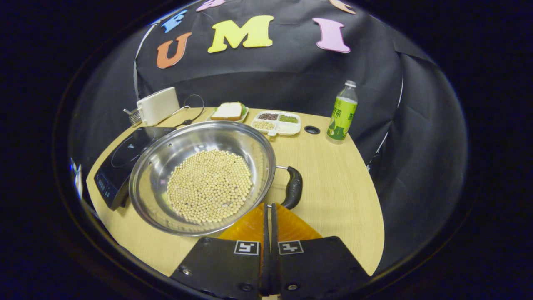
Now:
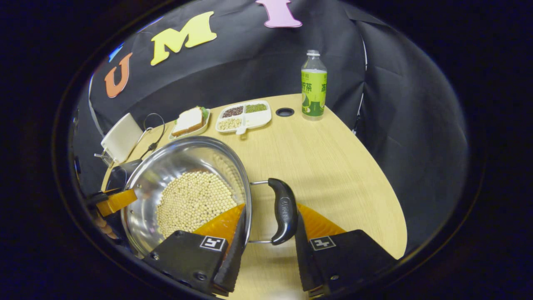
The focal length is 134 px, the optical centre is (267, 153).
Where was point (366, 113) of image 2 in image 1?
[384, 152]
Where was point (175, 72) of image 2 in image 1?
[227, 65]
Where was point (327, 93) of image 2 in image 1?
[353, 123]
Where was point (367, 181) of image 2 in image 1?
[363, 202]
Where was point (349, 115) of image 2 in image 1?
[368, 150]
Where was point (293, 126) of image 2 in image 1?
[315, 142]
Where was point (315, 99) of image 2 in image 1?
[340, 125]
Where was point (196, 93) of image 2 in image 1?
[240, 90]
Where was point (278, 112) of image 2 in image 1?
[306, 128]
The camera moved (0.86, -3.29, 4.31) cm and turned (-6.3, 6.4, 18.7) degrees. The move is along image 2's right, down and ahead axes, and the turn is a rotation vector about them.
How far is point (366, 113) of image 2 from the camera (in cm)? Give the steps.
Same point in image 1: (384, 152)
Lens distortion: too large to triangulate
Depth by eye ≈ 62.1 cm
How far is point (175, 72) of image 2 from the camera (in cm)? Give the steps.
Same point in image 1: (227, 65)
Lens distortion: too large to triangulate
Depth by eye ≈ 40.6 cm
